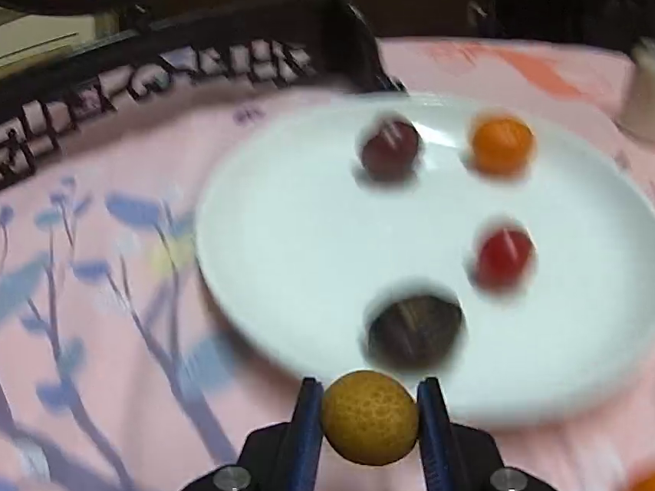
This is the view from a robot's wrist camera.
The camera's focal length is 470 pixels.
<question>Does the dark wrinkled fruit at 416,332 measure narrower than 3 inches? Reply YES or NO.</question>
<answer>YES</answer>
<question>Would carrying the small yellow fruit at 369,415 to the white plate at 301,249 move it farther from the camera or closer to the camera?</question>
<answer>farther</answer>
<question>right or left: where does the white plate at 301,249 have to go to get to the dark wrinkled fruit at 416,332?</question>
<answer>right</answer>
<question>Taking the white plate at 301,249 as the starting point, is the small yellow fruit at 369,415 up or down in the frame?</question>
<answer>down</answer>
